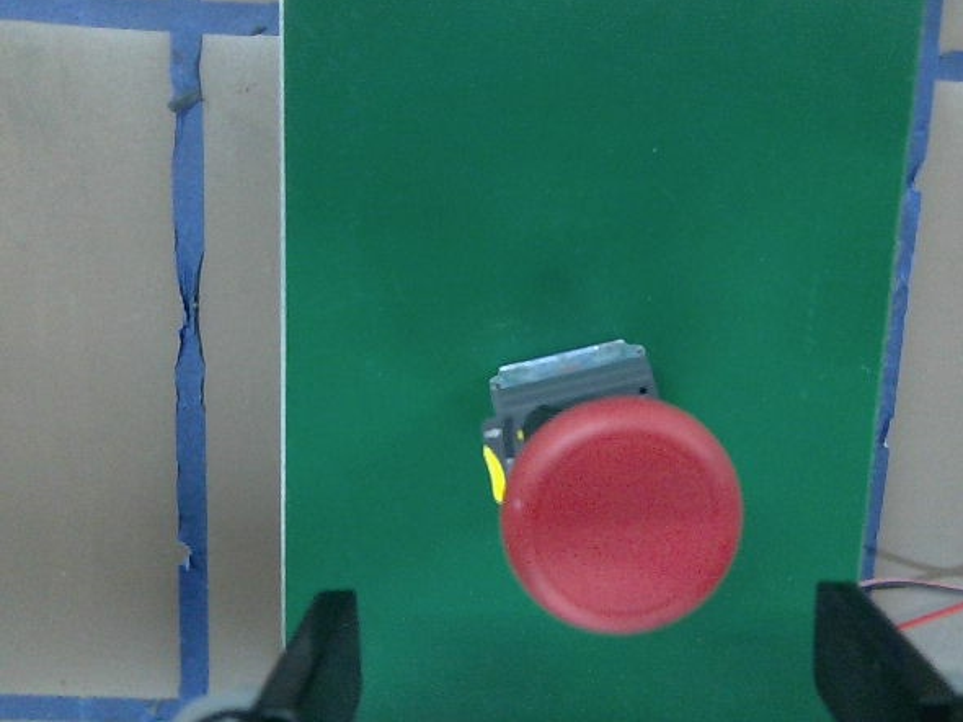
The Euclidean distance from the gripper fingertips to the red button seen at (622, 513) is 3.0 centimeters.
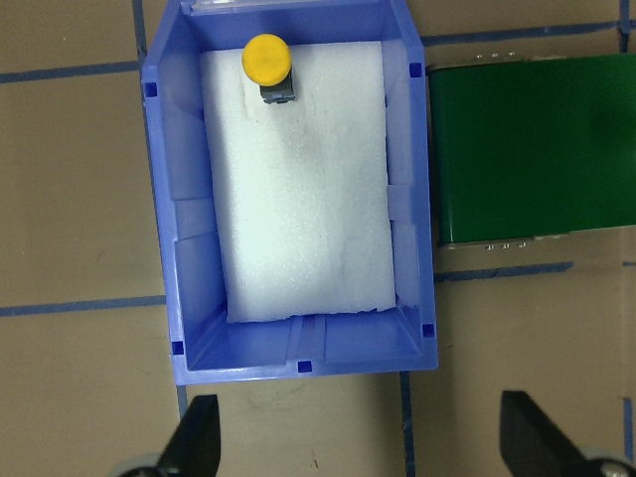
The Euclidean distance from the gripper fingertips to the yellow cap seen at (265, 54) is 28.1 centimeters.
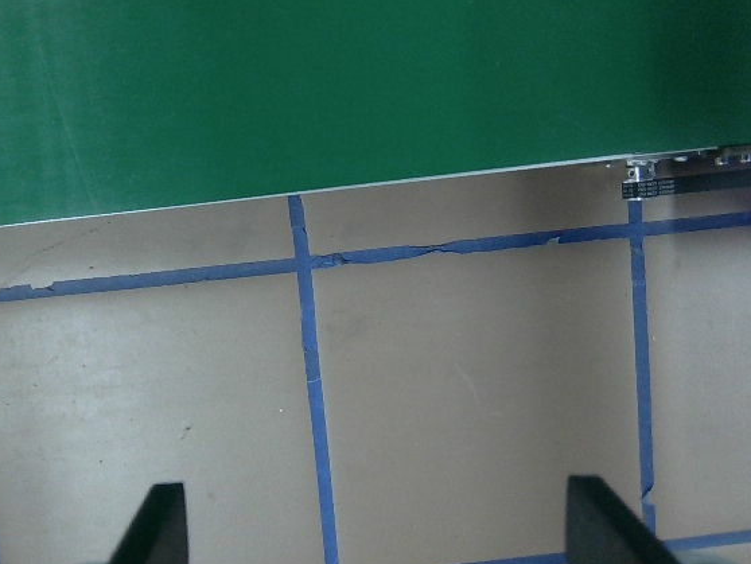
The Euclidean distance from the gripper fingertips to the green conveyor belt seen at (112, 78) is 28.9 centimeters.
